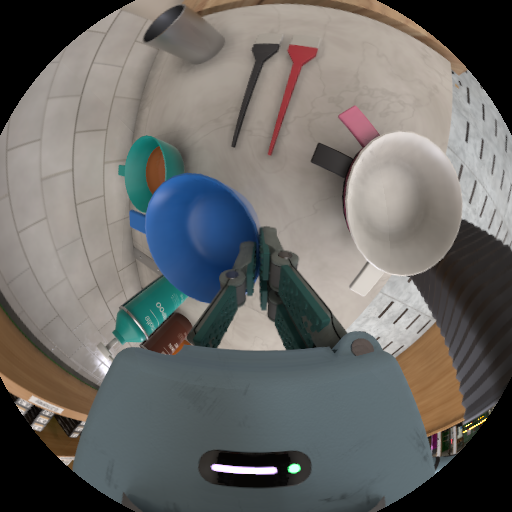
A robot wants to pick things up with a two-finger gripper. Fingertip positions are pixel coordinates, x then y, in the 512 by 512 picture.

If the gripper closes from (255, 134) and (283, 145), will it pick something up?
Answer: No

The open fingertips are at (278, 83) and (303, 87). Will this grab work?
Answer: Yes

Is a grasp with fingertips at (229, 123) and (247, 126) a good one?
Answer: No

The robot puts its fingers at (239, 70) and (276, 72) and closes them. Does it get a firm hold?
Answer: Yes

